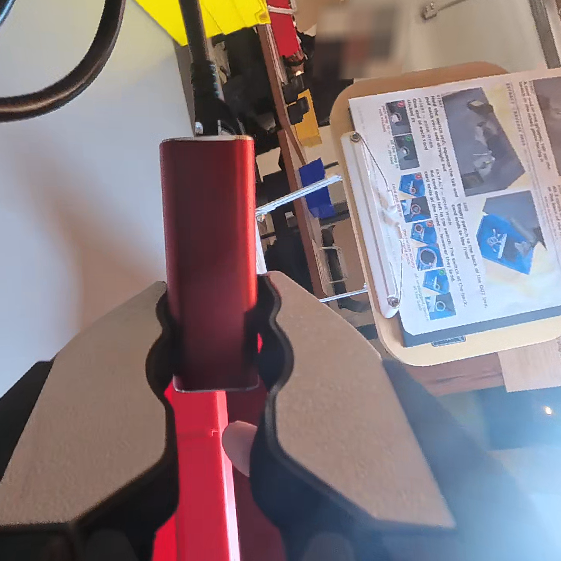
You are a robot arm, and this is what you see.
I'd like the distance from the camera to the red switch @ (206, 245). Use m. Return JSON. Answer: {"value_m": 0.106}
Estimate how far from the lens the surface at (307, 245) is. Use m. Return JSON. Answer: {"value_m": 1.723}
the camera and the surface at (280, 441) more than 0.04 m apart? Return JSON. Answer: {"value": true}
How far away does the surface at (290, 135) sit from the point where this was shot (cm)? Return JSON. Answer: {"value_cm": 186.4}
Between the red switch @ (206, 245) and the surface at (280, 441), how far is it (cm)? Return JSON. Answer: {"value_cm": 5.3}
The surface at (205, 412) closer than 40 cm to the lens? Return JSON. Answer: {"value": true}
